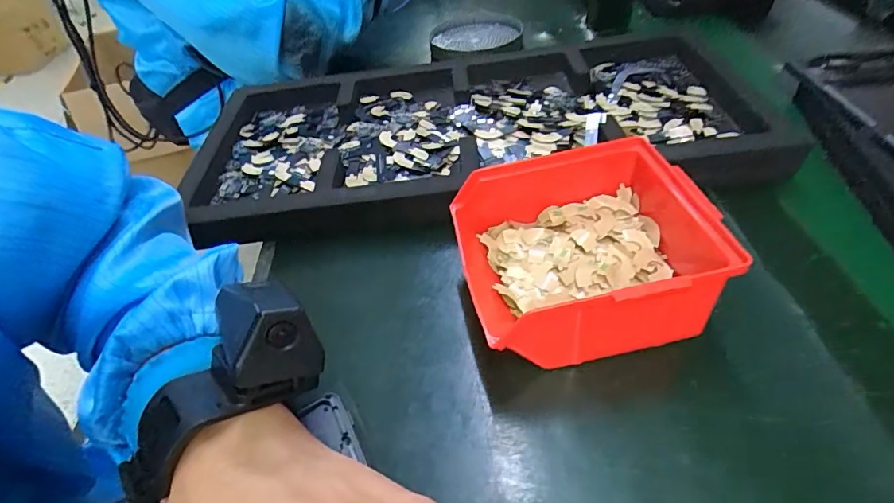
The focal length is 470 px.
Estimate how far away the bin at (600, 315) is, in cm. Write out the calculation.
Edge pixels: (477, 316), (752, 257)
Physical size ≈ 16.6 cm
Size in pixels = √((752 − 477)² + (316 − 257)²) = 281 px
Depth = focal length × physical size ÷ size in pixels = 470 × 16.6 ÷ 281 = 27.8 cm
